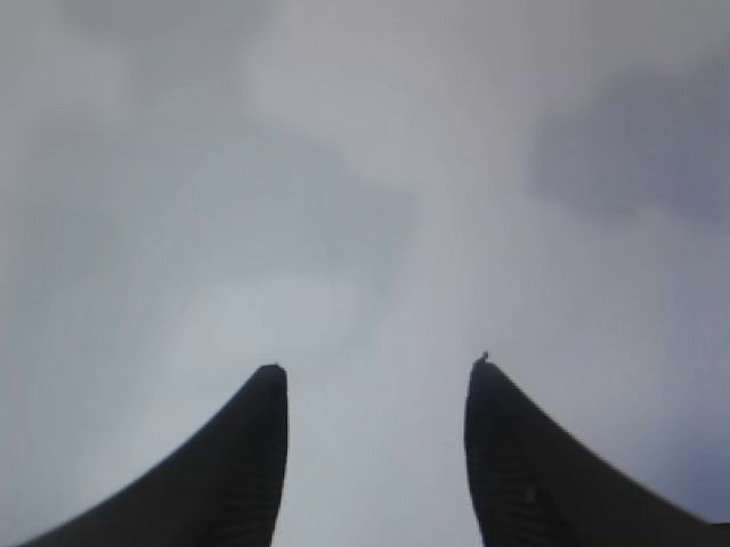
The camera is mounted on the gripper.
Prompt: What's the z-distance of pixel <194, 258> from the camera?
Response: 27.4 cm

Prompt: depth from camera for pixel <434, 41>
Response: 25.7 cm

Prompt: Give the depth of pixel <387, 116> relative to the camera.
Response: 26.1 cm

